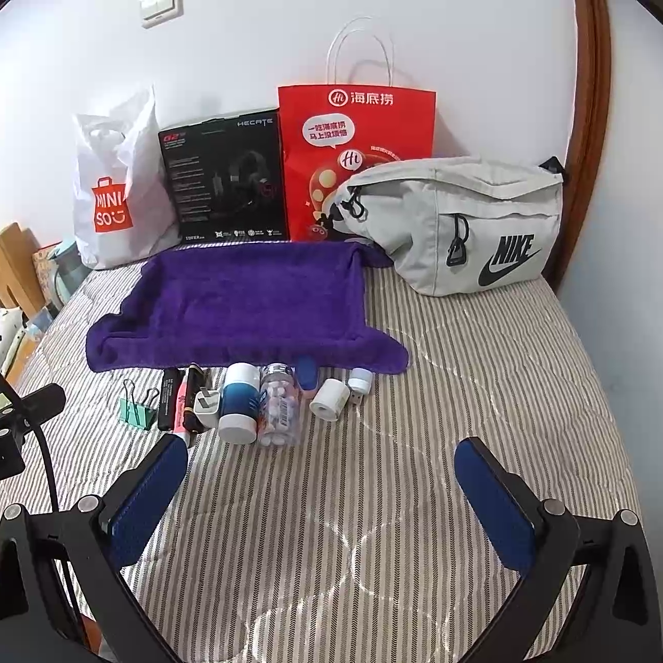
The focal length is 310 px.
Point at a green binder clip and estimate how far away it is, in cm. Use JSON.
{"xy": [137, 415], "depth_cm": 29.2}
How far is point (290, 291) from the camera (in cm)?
42.7
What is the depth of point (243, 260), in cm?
46.6
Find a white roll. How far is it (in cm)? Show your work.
Position in the image: (328, 404)
Opposite edges: (320, 418), (339, 381)
Span in pixels = sqrt((339 - 320)^2 + (418 - 381)^2) = 42 px
Actual span ≈ 4.1 cm
Distance = focal length * actual span / span in pixels = 310 * 4.1 / 42 = 30.3 cm
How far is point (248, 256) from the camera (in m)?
0.464
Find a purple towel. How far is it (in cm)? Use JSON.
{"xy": [268, 302], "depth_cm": 41.4}
